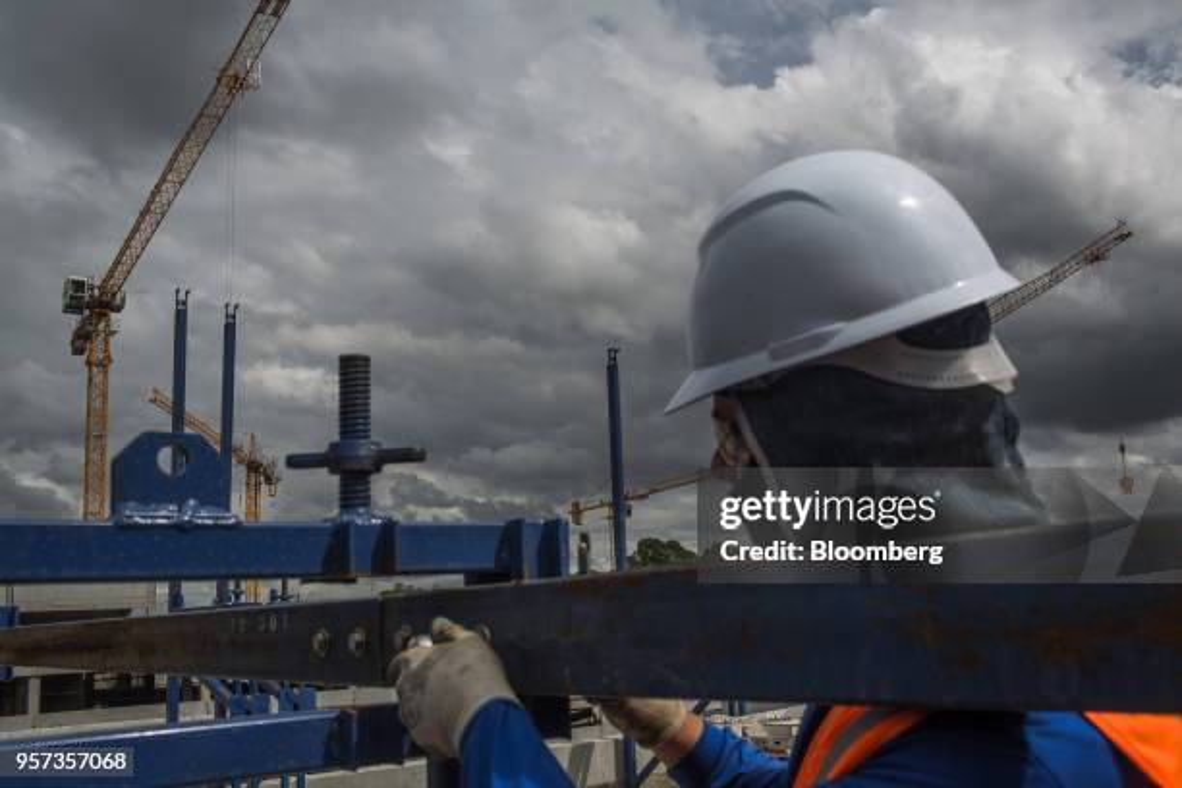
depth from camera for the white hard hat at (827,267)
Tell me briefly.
Approximately 47.9 inches.

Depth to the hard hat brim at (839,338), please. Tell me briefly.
It's about 46.4 inches away.

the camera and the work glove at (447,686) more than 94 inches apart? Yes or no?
No.

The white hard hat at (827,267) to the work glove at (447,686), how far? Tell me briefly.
16.0 inches

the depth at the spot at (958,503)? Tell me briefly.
Looks like 44.3 inches.

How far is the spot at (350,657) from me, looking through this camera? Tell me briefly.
52.1 inches or so.

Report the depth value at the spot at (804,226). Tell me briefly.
Depth: 48.3 inches.

